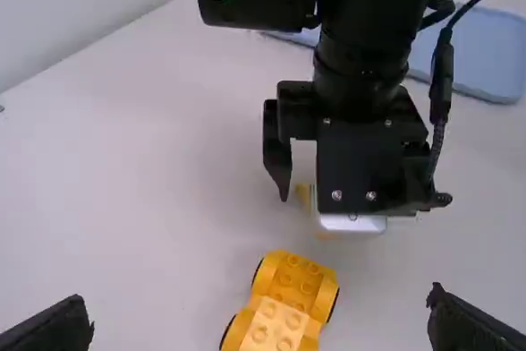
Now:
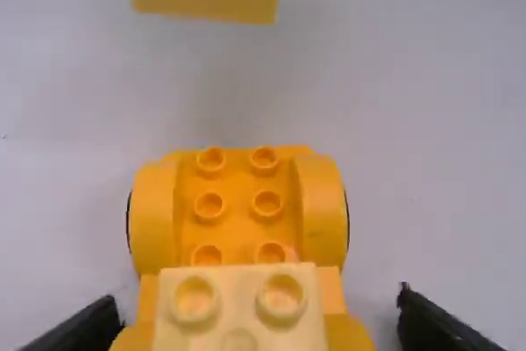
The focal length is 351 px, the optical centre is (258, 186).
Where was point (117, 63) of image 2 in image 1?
[265, 181]
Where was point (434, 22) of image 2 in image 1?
[449, 213]
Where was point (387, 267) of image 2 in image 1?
[350, 333]
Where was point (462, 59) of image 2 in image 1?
[451, 243]
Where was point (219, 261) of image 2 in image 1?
[280, 300]
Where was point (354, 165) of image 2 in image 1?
[358, 281]
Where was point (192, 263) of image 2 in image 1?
[272, 297]
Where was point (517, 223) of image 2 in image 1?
[424, 341]
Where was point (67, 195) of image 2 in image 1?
[227, 245]
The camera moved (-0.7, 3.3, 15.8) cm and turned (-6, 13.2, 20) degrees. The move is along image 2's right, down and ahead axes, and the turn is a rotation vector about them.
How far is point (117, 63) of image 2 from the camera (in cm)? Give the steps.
Same point in image 1: (265, 181)
Lens distortion: small
Without the rotation = (265, 181) rotated by (6, -13.2, -20) degrees = (176, 156)
Shift in y = 156 - 63 = 93 px
Pixels from centre = 156 - 186 = -30 px
Depth = (focal length * move down - pixels from centre * move ahead) / shift = (351 * 3.3 - (-30) * 15.8) / 93 = (1158.3 - (-474)) / 93 = 1632.3 / 93 = 17.6 cm
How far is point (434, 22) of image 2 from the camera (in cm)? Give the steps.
Same point in image 1: (449, 213)
Lens distortion: small
Without the rotation = (449, 213) rotated by (6, -13.2, -20) degrees = (348, 128)
Shift in y = 128 - 22 = 106 px
Pixels from centre = 128 - 186 = -58 px
Depth = (focal length * move down - pixels from centre * move ahead) / shift = (351 * 3.3 - (-58) * 15.8) / 106 = (1158.3 - (-916.4)) / 106 = 2074.7 / 106 = 19.6 cm
